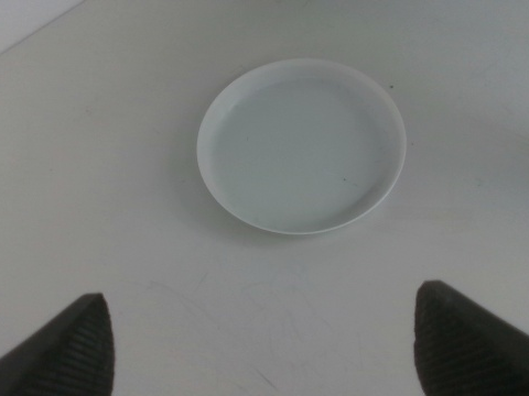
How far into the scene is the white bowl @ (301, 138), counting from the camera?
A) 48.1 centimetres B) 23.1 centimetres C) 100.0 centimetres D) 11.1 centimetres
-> A) 48.1 centimetres
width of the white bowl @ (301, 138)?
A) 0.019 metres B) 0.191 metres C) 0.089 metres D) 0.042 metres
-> B) 0.191 metres
